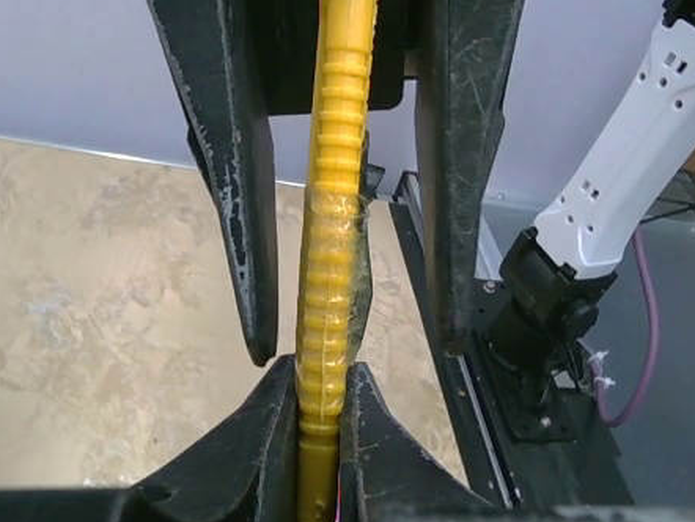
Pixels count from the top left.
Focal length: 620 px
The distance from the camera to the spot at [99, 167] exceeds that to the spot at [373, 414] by 54.8 centimetres.
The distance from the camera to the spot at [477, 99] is 11.4 centimetres.
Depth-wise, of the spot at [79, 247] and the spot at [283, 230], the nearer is the spot at [79, 247].
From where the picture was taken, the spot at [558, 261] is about 50.2 centimetres away.
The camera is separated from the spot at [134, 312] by 52.6 centimetres.
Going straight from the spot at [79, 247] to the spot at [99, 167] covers 12.7 centimetres.
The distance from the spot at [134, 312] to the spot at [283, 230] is 19.5 centimetres.
